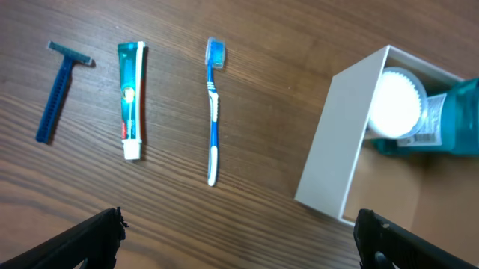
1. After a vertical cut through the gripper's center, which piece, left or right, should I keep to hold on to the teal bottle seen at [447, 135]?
right
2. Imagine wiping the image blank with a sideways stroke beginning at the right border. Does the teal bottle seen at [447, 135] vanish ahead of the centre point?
yes
